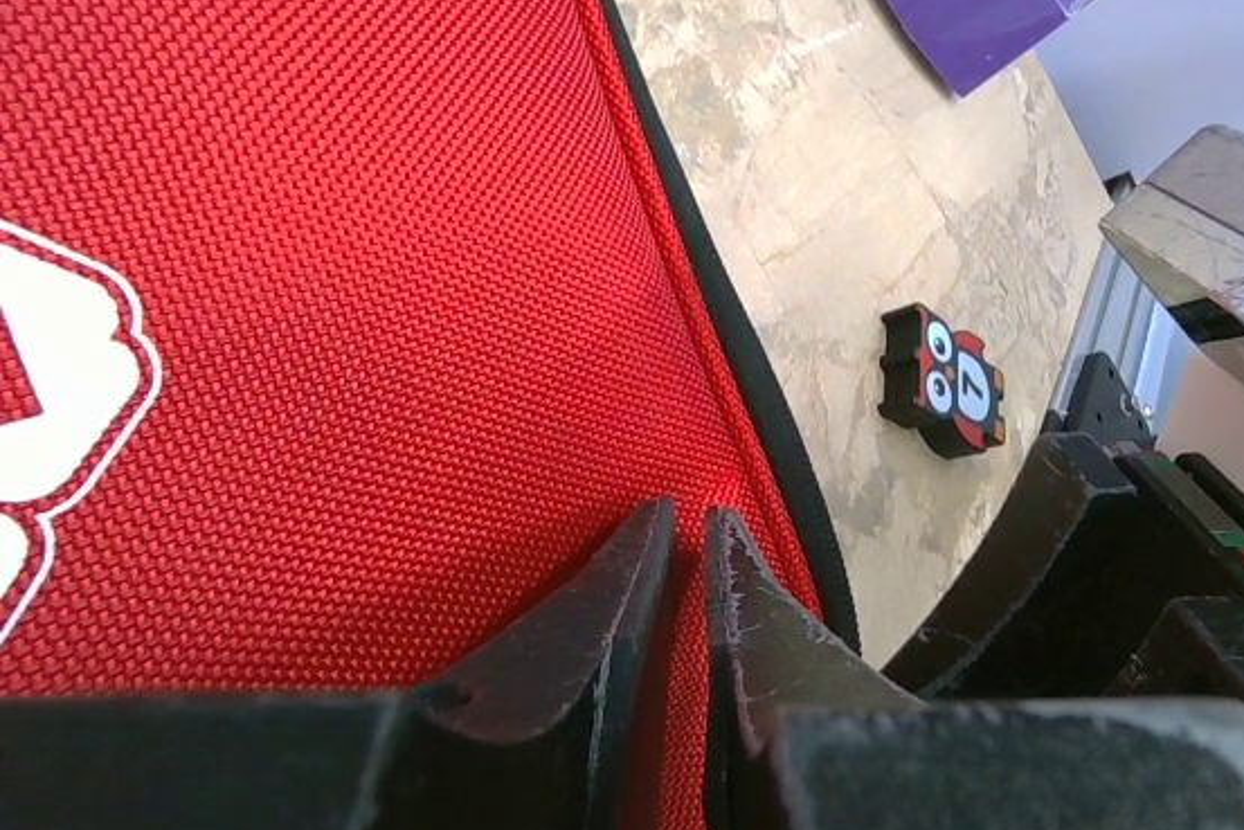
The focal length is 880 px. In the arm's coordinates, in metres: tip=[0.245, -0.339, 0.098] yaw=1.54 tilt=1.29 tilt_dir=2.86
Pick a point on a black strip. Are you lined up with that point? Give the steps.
Black strip: pixel (761, 390)
Where the gripper would land, going straight down: (684, 525)
Error right in the image ~ 0.017 m
Error up in the image ~ 0.028 m
Image right, in the arm's axes = (cos(yaw), sin(yaw)) = (cos(1.54), sin(1.54)) = (0.031, 1.000)
Image up, in the arm's axes = (-sin(yaw), cos(yaw)) = (-1.000, 0.031)
Move = error right * image right + error up * image up = 0.017 * (0.031, 1.000) + 0.028 * (-1.000, 0.031) = (-0.027, 0.018) m
Goal = tip + move = (0.245, -0.339) + (-0.027, 0.018) = (0.218, -0.321) m
Distance to move = sqrt((-0.027)**2 + 0.018**2) = 0.032 m
Lined up (within 0.02 m)? 0.032 >= 0.02, so no
